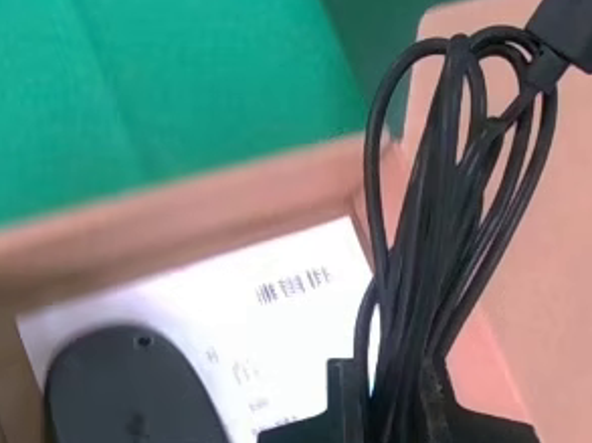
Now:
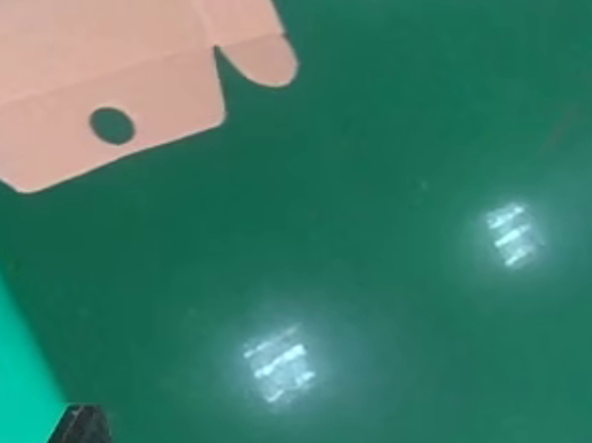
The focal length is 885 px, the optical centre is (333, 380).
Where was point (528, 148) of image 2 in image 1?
out of view
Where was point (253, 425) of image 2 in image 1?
out of view
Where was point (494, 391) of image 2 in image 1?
out of view
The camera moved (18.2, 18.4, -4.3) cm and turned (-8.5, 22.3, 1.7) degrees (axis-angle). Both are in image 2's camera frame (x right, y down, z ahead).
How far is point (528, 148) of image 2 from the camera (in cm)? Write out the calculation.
Match in image 1: out of view, so can't triangulate
Depth ≈ 78.5 cm
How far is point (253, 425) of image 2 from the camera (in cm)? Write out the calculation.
Match in image 1: out of view, so can't triangulate
Depth ≈ 56.4 cm
